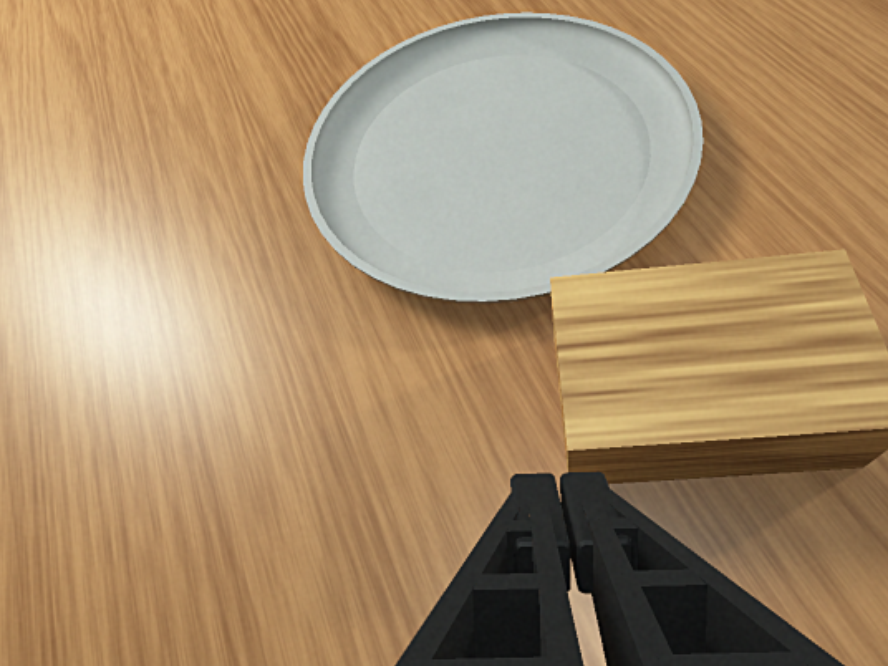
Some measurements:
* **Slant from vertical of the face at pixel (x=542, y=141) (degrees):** 90
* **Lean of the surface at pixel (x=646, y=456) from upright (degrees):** 0
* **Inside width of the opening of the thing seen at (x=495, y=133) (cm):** 14.3
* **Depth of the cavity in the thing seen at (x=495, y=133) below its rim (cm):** 0.9
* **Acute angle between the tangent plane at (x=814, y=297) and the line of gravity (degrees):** 90
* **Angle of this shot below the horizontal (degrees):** 59
